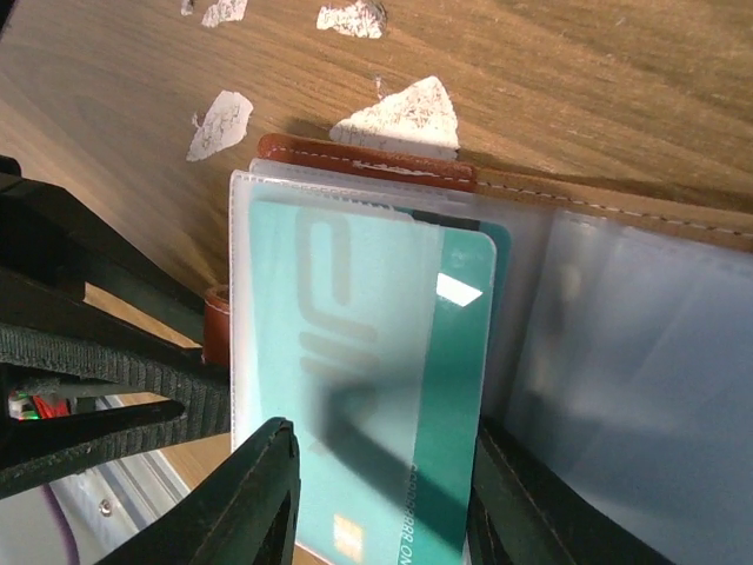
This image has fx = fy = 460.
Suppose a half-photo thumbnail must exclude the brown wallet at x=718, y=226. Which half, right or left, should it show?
Left

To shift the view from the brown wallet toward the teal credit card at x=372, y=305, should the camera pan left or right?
Left

